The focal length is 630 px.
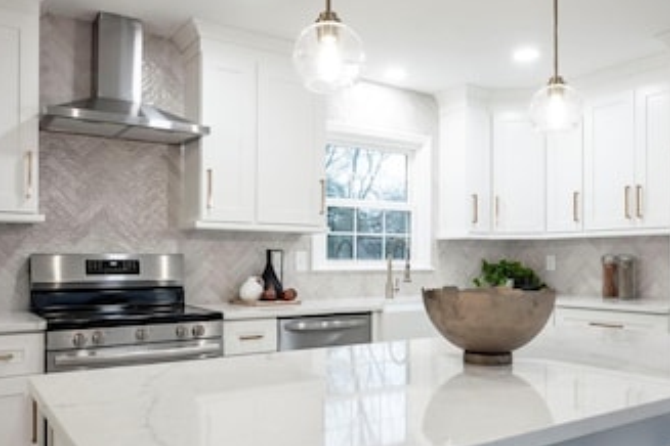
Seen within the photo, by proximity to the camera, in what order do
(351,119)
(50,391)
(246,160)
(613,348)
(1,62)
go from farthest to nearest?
(351,119)
(246,160)
(1,62)
(613,348)
(50,391)

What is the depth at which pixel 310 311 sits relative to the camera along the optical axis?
137 inches

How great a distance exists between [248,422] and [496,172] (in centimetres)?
400

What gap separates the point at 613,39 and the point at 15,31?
3.22m

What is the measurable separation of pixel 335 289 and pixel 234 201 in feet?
3.63

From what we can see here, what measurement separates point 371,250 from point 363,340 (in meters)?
1.08

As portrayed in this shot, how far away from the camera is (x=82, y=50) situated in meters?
3.54

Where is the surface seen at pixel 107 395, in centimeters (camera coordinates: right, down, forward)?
(-44, 34, 125)

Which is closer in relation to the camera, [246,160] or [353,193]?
[246,160]

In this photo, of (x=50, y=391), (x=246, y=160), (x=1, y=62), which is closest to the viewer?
(x=50, y=391)

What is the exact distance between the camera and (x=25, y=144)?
3076 millimetres

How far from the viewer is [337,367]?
1.58 metres

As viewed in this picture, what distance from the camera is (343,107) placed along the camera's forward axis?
176 inches

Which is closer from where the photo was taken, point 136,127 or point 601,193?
point 136,127

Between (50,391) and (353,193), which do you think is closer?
(50,391)

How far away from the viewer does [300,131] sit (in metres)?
3.89

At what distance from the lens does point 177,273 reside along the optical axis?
369 centimetres

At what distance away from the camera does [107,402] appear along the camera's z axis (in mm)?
1203

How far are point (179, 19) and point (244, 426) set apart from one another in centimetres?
296

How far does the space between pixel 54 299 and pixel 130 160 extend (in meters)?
0.87

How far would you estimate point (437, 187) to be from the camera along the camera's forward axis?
4.89 m

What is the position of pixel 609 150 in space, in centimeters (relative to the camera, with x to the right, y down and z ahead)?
(185, -49, 419)

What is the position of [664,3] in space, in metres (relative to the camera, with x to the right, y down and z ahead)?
(1.68, -1.11, 3.18)
